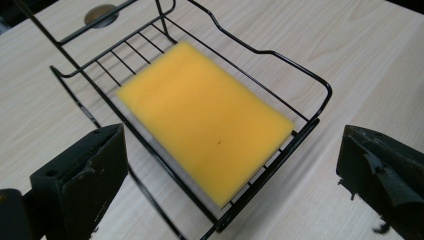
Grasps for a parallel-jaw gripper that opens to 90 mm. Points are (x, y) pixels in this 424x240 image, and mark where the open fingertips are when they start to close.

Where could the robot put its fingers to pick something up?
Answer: [[197, 31], [273, 45]]

